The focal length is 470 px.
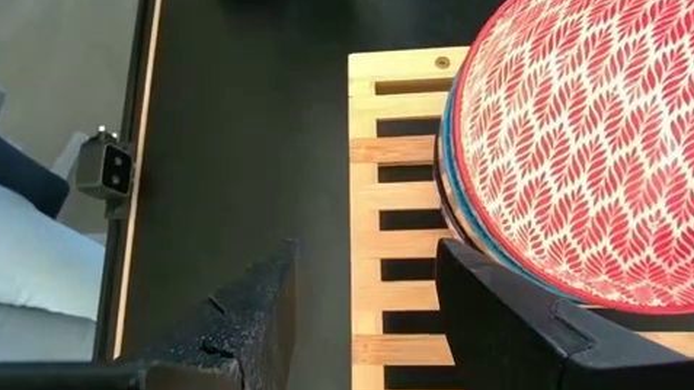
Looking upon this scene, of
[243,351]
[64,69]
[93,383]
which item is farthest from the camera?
[64,69]

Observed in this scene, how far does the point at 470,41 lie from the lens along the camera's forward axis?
1.513ft

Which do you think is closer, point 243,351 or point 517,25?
point 243,351

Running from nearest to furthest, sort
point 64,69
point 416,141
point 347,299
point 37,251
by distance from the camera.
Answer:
point 416,141 → point 347,299 → point 37,251 → point 64,69

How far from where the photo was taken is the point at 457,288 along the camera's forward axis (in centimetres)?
9.2

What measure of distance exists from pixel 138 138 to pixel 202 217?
10.9 cm

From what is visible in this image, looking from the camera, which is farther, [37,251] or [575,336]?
[37,251]

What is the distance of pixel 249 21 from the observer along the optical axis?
488mm

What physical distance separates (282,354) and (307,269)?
13.13 inches

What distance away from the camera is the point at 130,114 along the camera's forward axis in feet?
1.550

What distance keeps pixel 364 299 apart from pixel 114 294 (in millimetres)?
289

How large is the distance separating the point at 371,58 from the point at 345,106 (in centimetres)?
17.2

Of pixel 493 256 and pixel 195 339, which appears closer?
pixel 195 339

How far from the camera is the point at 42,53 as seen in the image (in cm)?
139.0

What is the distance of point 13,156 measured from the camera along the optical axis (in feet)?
2.644

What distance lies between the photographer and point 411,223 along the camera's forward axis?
26.1cm

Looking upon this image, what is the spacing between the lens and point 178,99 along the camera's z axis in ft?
1.545

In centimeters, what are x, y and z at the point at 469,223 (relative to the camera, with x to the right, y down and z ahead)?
(4.5, 1.0, 17.5)

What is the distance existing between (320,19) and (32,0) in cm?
143.5

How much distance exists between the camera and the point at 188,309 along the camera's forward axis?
0.420m

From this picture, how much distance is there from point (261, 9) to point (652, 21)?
1.305 feet

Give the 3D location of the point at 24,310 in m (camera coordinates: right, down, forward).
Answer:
(-0.508, 0.182, 0.729)

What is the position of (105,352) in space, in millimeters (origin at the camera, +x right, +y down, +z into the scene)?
(-217, 142, 419)
